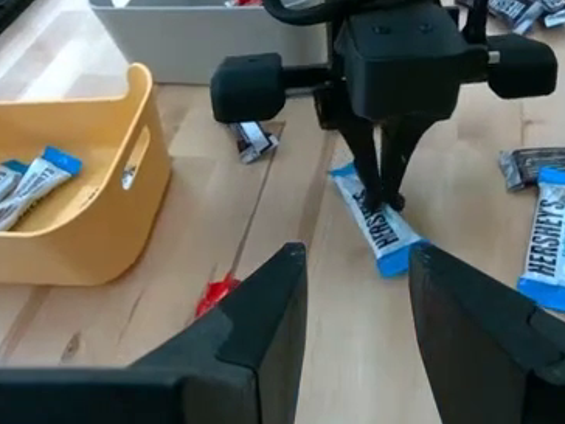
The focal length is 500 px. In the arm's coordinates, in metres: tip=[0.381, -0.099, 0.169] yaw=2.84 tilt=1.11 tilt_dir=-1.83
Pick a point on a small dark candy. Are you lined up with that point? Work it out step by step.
Small dark candy: at (258, 139)
Spot straight below the gripper: below the picture
Error right in the picture ≈ -0.067 m
Error up in the picture ≈ 0.214 m
Picture right, in the arm's axes = (cos(yaw), sin(yaw)) = (cos(2.84), sin(2.84)) = (-0.955, 0.297)
Picture up, in the arm's axes = (-sin(yaw), cos(yaw)) = (-0.297, -0.955)
Move = error right × picture right + error up × picture up = -0.067 × (-0.955, 0.297) + 0.214 × (-0.297, -0.955) = (0.000, -0.224) m
Target = tip + move = (0.381, -0.099) + (0.000, -0.224) = (0.381, -0.323) m
Length of the move = √(0.000² + (-0.224)²) = 0.224 m
Lined up (within 0.02 m)? 0.224 ≥ 0.02, so no
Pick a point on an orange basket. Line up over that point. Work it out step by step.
Orange basket: at (14, 255)
Spot straight below the gripper: below the picture
Error right in the picture ≈ -0.188 m
Error up in the picture ≈ 0.096 m
Picture right, in the arm's axes = (cos(yaw), sin(yaw)) = (cos(2.84), sin(2.84)) = (-0.955, 0.297)
Picture up, in the arm's axes = (-sin(yaw), cos(yaw)) = (-0.297, -0.955)
Move = error right × picture right + error up × picture up = -0.188 × (-0.955, 0.297) + 0.096 × (-0.297, -0.955) = (0.151, -0.148) m
Target = tip + move = (0.381, -0.099) + (0.151, -0.148) = (0.532, -0.247) m
Length of the move = √(0.151² + (-0.148)²) = 0.211 m
Lined up to begin with (within 0.02 m)? 0.211 ≥ 0.02, so no
